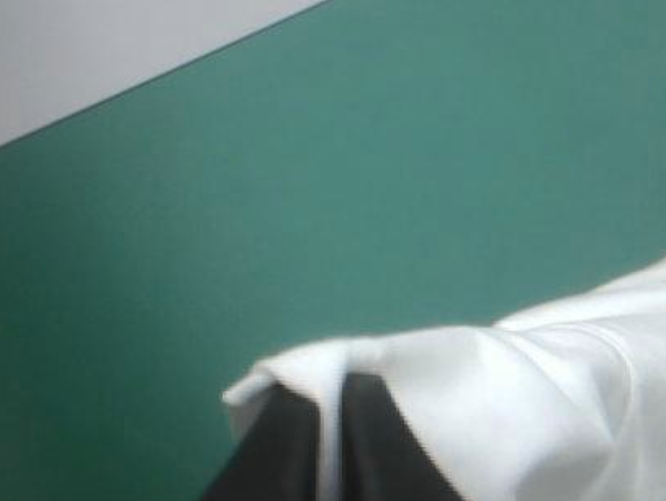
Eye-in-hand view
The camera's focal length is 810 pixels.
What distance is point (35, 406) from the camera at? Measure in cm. About 47.9 cm.
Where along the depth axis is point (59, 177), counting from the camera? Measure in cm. Roughly 55.3 cm.
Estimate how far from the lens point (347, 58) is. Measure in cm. Approximately 58.8 cm.
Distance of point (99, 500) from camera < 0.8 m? Yes.
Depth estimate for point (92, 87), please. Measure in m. 0.579 m from the camera.
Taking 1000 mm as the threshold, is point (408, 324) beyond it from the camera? No.
